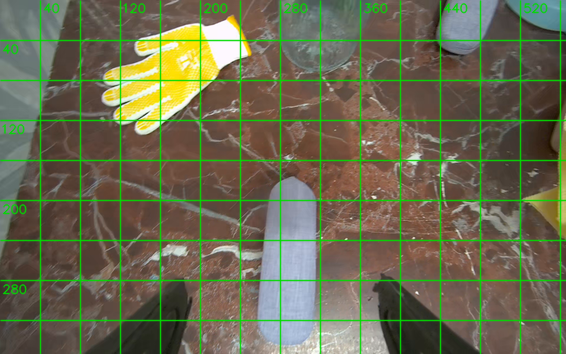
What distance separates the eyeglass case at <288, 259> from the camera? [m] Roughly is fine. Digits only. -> 0.21
